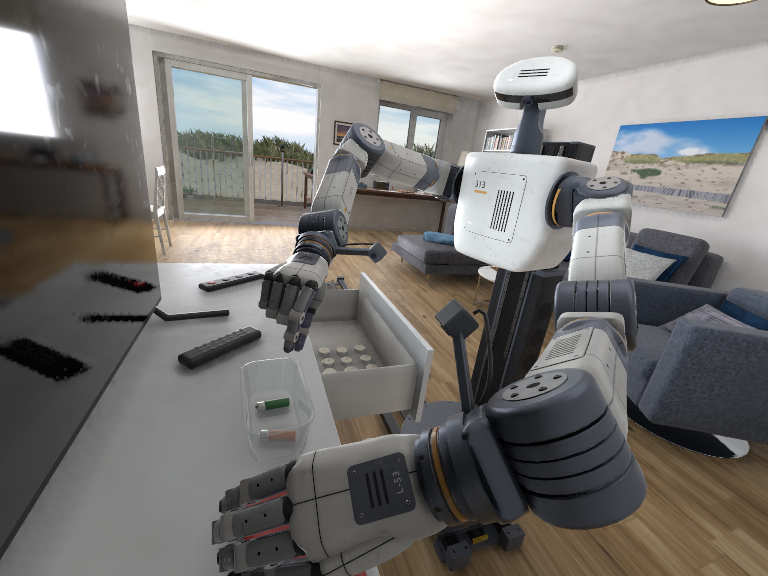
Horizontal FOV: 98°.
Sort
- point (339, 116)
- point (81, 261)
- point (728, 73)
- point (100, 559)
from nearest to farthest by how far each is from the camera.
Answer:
1. point (100, 559)
2. point (81, 261)
3. point (728, 73)
4. point (339, 116)

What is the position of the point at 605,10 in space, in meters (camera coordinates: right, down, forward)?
(1.686, -2.112, 2.558)

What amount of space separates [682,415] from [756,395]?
28.1cm

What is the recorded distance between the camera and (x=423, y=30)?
3331 millimetres

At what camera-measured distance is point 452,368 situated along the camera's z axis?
6.962 ft

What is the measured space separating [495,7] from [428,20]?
0.653m

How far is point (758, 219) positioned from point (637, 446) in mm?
2544

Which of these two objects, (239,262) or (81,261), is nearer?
(81,261)

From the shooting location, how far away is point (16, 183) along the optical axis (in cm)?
30.1

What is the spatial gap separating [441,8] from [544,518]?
365.7 cm

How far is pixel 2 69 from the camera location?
0.287 meters

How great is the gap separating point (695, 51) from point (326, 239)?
439.3 centimetres

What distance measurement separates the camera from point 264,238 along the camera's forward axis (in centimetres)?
471.4

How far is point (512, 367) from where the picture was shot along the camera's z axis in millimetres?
1066

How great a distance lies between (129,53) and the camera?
58.4cm

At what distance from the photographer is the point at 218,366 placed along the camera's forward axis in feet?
2.005

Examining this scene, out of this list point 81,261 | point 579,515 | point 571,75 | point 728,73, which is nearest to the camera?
point 579,515

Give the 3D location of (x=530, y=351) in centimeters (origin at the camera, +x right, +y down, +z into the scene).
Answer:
(46.1, 20.0, 105.8)

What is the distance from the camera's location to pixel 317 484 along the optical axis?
225 mm

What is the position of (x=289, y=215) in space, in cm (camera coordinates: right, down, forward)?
(-188.6, -144.7, 670.6)

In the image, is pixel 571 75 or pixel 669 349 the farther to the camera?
pixel 669 349

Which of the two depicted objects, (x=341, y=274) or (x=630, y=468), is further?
(x=341, y=274)

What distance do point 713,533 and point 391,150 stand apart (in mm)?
1804
